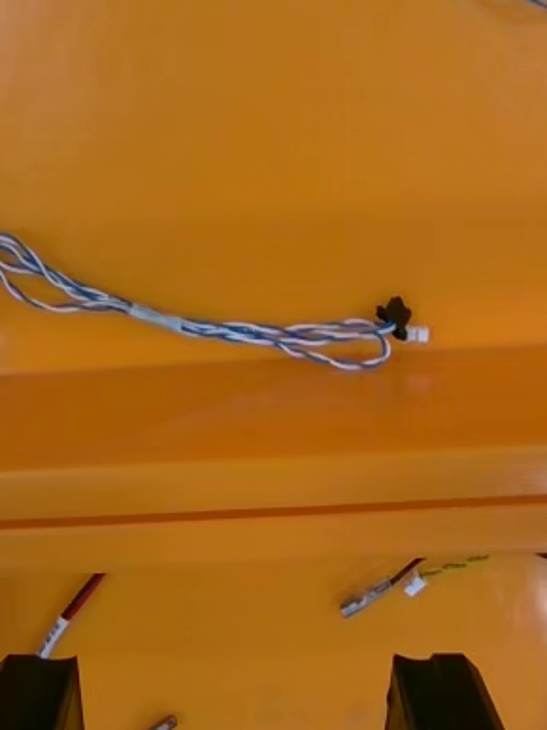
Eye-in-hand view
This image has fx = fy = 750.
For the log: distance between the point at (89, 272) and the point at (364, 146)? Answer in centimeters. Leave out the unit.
9.9
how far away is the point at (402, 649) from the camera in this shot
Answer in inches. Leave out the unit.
11.8
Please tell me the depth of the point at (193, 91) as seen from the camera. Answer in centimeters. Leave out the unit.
22.6
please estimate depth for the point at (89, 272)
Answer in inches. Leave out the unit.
9.7
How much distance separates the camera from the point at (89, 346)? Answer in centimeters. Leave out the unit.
25.4
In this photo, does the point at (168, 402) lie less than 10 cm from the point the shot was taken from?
No.
